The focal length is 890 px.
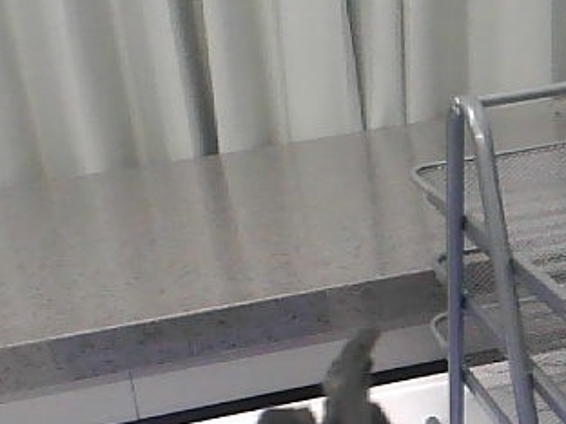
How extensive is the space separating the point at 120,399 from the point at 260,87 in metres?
0.64

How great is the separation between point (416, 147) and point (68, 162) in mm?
479

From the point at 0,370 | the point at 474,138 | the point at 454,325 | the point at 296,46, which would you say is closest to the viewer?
the point at 474,138

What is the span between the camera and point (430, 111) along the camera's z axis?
1.28 metres

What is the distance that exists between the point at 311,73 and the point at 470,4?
25.7cm

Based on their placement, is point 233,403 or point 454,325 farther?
point 233,403

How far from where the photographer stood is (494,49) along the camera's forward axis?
1.29 m

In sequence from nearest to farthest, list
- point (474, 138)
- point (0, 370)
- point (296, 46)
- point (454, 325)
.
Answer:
point (474, 138)
point (454, 325)
point (0, 370)
point (296, 46)

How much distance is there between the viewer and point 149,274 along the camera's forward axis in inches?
31.70

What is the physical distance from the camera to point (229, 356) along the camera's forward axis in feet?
2.36

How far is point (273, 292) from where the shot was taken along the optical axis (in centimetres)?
71.7

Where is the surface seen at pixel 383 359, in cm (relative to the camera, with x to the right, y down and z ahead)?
(8.5, 12.5, 74.4)

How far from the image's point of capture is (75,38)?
3.888 feet

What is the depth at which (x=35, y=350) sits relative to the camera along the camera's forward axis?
0.69 m

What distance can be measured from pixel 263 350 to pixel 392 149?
49.0 cm

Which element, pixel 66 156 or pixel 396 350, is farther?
pixel 66 156

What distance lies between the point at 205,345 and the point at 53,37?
2.052 feet

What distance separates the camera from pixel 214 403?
73.9cm

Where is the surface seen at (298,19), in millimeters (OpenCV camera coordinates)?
(21, -260, 1217)

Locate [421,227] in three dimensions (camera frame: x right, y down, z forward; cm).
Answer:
(12.9, 1.4, 82.4)

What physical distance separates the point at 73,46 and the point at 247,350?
619 mm

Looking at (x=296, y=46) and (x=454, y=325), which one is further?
(x=296, y=46)

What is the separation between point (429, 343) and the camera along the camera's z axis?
743 millimetres
